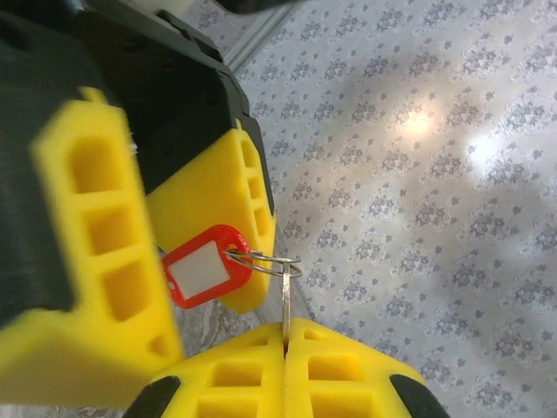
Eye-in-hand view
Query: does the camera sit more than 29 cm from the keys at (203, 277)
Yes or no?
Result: no
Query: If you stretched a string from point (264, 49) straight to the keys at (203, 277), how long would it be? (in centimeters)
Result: 80.0
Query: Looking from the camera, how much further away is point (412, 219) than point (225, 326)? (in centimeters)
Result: 9.2
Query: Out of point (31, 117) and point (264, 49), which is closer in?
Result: point (31, 117)
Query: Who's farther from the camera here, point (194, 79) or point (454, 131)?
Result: point (454, 131)
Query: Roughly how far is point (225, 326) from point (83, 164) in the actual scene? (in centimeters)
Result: 49.1
